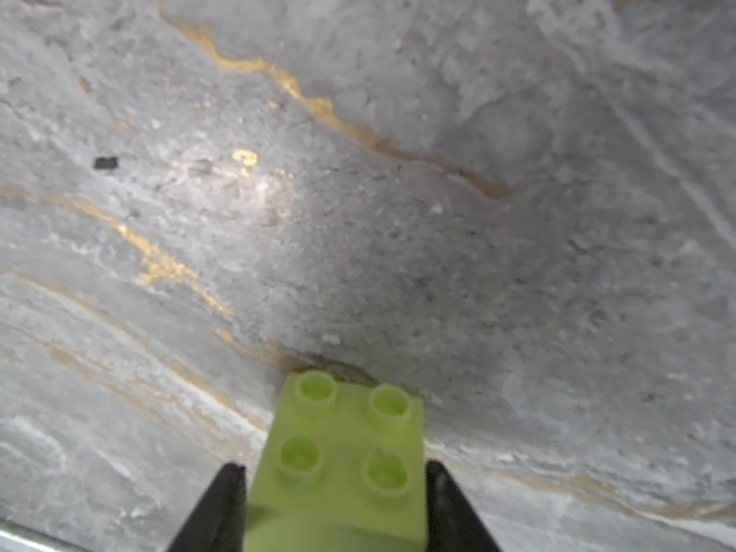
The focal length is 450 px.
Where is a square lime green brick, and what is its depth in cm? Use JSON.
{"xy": [336, 528], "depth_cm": 7.8}
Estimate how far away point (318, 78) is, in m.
0.078
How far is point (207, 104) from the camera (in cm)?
8.2
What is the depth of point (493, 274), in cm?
8.7
